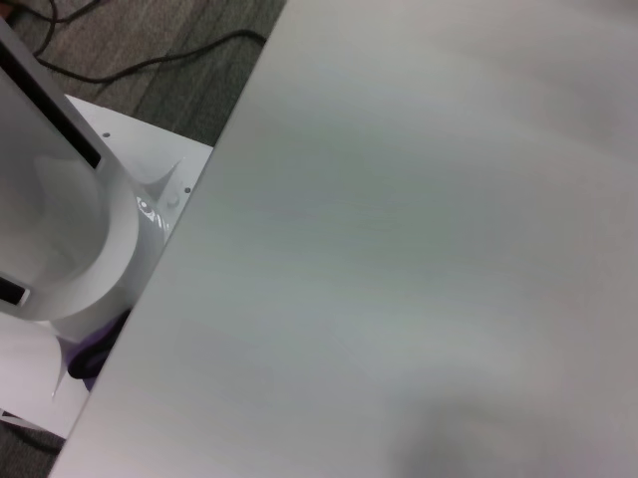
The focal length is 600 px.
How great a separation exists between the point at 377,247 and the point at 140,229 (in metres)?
0.478

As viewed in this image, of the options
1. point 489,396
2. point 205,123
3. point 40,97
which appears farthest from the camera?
point 205,123

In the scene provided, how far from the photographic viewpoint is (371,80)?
24.7 cm

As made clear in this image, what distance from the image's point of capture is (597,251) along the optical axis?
0.727 ft

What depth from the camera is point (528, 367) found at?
0.209 metres

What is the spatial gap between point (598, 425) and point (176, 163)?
0.638 meters

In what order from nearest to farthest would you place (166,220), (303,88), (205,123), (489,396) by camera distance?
(489,396), (303,88), (166,220), (205,123)

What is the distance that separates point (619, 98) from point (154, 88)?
37.25 inches

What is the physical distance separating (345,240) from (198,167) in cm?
56.1

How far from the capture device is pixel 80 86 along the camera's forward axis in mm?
1070

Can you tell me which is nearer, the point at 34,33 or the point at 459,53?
the point at 459,53

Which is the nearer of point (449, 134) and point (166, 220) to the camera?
point (449, 134)

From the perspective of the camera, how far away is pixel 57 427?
2.227 ft

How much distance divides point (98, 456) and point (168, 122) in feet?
2.960

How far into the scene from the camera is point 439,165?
0.234 m

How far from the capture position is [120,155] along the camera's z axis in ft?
2.495

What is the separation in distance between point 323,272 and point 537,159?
94 millimetres

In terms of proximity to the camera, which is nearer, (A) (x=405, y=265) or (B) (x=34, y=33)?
(A) (x=405, y=265)

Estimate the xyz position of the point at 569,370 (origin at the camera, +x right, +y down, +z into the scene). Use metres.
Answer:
(0.083, 0.045, 0.208)

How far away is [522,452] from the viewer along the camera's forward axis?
0.658ft

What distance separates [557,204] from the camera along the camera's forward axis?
0.228 metres

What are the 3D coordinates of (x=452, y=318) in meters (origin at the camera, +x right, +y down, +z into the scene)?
(0.045, 0.028, 0.215)

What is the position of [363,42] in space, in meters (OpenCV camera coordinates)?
(0.016, -0.083, 0.253)
